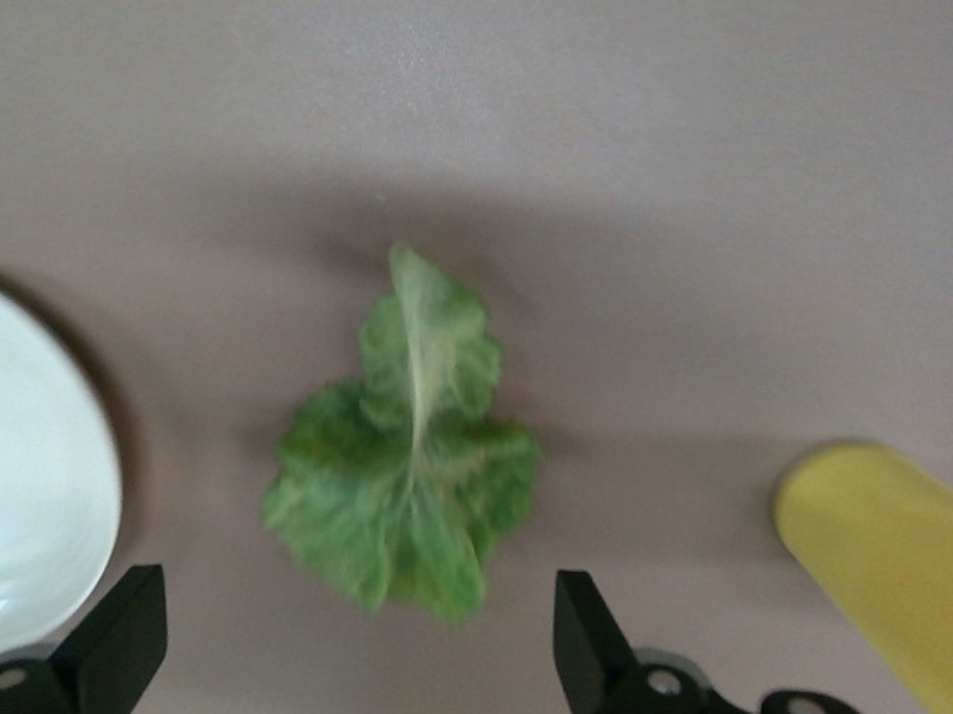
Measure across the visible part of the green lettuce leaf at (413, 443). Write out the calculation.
Actual span ~ 10.6 cm
Endpoints: (324, 391), (528, 509)
Apparent span = sqrt((528 - 324)**2 + (509 - 391)**2) = 236 px
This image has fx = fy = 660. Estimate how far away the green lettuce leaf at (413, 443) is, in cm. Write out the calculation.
Distance from the camera = focal length * actual span / apparent span = 660 * 10.6 / 236 = 29.6 cm
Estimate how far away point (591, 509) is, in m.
0.31
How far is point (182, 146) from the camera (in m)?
0.27
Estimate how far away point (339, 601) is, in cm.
32.8
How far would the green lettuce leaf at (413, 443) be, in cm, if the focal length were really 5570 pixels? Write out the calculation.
Distance from the camera = focal length * actual span / apparent span = 5570 * 10.6 / 236 = 250.2 cm
